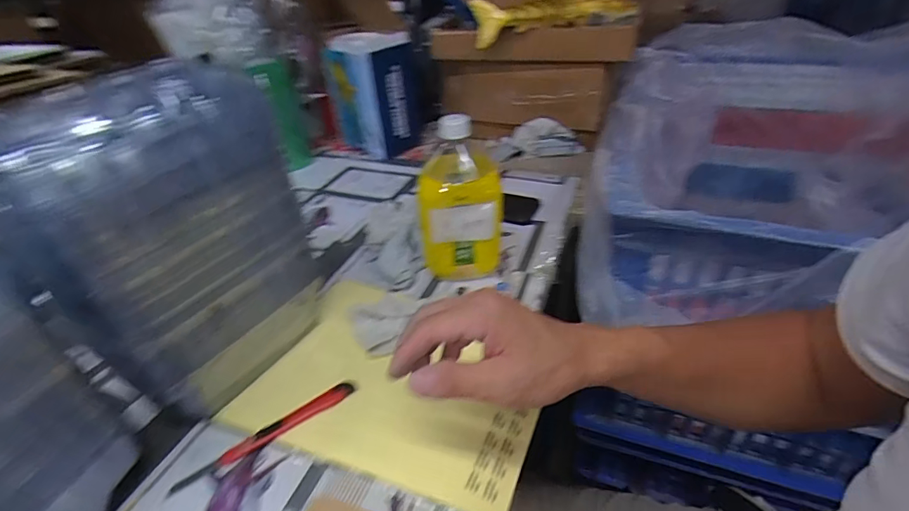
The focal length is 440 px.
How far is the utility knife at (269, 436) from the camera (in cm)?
40.4
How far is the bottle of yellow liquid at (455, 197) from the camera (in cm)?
54.4
